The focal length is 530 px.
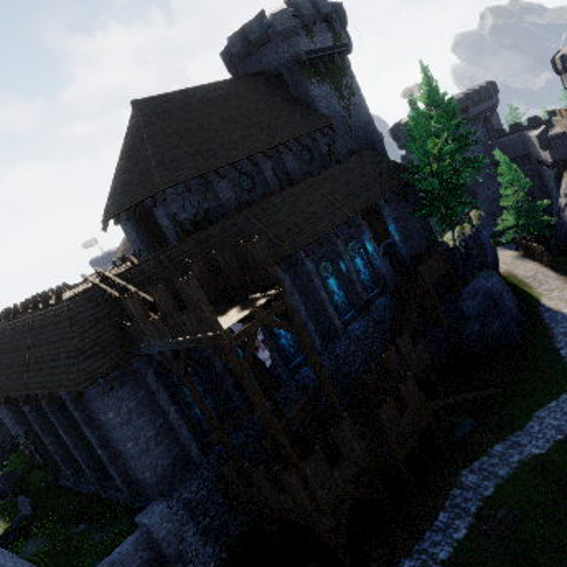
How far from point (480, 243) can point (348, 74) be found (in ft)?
56.1

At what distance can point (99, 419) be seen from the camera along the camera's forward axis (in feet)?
79.1

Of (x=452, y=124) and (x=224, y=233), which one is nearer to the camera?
(x=224, y=233)

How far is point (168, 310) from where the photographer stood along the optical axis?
2005 cm

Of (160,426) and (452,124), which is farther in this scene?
(452,124)

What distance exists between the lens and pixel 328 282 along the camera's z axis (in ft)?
105

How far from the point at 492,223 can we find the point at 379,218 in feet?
109

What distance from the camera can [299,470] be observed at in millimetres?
19716

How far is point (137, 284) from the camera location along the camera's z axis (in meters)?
25.8

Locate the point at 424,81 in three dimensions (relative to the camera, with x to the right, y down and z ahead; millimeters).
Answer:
(11073, -15847, 39225)

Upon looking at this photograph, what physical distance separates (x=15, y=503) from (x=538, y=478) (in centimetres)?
2818

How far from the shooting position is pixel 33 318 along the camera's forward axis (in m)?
27.5

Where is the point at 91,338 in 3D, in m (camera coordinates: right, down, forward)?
(-7.57, 2.16, 23.46)

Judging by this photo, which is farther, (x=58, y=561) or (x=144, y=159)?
(x=144, y=159)

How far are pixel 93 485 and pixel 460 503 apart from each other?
57.7ft

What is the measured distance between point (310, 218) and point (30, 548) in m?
21.0

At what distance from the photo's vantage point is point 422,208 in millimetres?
37088

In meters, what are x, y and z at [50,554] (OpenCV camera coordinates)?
(-9.39, 11.22, 24.63)

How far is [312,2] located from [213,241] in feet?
72.4

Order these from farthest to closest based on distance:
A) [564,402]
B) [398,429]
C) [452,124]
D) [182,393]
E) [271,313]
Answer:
1. [452,124]
2. [564,402]
3. [182,393]
4. [398,429]
5. [271,313]

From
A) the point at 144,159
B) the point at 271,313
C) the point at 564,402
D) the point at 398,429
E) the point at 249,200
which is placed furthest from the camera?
the point at 249,200

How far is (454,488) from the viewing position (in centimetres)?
2332

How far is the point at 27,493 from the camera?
36.2 meters
